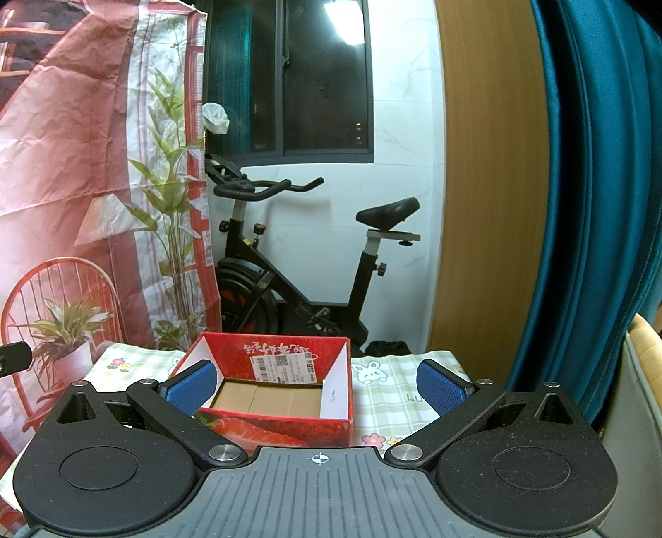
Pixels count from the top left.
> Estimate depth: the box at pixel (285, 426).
About 40.1 centimeters.
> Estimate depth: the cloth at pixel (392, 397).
About 61.8 centimeters.
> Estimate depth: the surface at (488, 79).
About 57.1 centimeters.
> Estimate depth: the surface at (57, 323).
About 58.5 centimeters.
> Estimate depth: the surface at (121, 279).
About 81.0 centimeters.
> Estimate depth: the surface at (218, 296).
About 131.1 centimeters.
